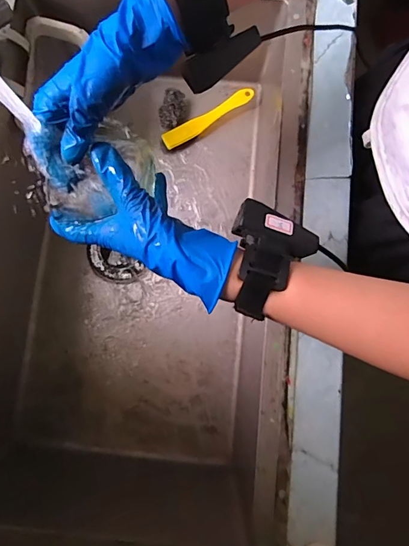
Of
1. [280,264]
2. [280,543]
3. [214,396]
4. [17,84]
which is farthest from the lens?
[214,396]

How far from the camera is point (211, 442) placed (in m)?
0.657

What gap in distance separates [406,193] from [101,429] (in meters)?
0.539

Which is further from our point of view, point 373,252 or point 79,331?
point 79,331

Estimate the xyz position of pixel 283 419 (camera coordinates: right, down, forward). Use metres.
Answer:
(0.084, 0.153, 0.474)

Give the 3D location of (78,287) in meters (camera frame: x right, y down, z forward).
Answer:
(-0.202, 0.018, 0.683)

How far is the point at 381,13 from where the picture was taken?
111.1cm

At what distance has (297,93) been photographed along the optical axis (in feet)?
1.630

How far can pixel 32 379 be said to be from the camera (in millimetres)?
666

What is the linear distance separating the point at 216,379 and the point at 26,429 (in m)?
0.287

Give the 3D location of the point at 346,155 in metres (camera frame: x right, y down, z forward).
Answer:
(0.170, -0.142, 0.492)

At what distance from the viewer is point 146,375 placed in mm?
683

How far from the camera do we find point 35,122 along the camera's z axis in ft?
1.049

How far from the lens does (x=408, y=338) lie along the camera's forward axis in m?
0.286

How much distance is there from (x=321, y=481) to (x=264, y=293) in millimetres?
268

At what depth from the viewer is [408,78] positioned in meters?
0.370

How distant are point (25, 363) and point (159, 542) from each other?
0.329 meters

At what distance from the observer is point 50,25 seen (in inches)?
21.84

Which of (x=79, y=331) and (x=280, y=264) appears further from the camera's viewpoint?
(x=79, y=331)

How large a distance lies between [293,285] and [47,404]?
50.1cm

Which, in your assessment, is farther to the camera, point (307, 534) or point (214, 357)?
point (214, 357)

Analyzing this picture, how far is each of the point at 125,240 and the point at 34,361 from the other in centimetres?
41.8

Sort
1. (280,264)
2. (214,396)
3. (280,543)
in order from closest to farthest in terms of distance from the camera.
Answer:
(280,264)
(280,543)
(214,396)
